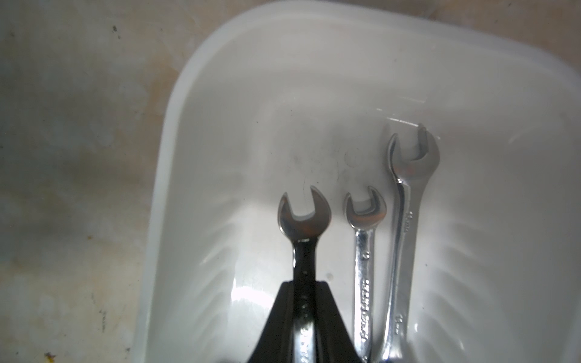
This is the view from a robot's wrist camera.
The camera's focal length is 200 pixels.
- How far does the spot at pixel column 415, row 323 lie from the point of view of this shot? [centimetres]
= 13.8
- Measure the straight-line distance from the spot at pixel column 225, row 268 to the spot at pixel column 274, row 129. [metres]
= 0.098
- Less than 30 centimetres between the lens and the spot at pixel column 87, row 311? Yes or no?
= Yes.
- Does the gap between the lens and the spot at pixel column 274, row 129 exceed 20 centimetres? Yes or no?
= No.
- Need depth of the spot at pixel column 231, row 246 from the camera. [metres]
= 0.143
